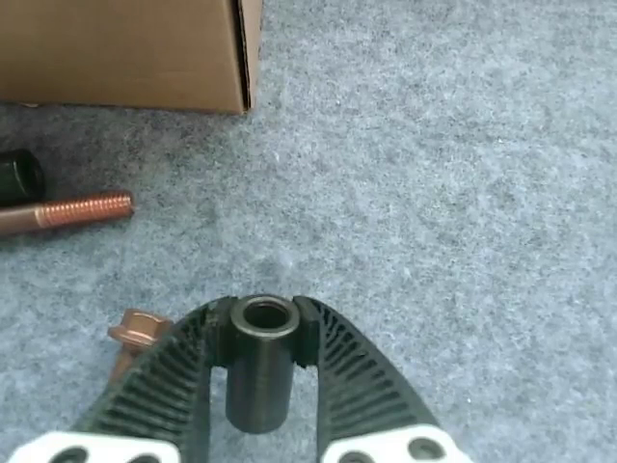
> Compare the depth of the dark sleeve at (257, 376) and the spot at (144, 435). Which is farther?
I'd go with the dark sleeve at (257, 376).
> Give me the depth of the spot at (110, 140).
Estimated at 0.166 meters.
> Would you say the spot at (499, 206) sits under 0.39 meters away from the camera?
yep
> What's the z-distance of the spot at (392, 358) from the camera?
About 0.148 meters.
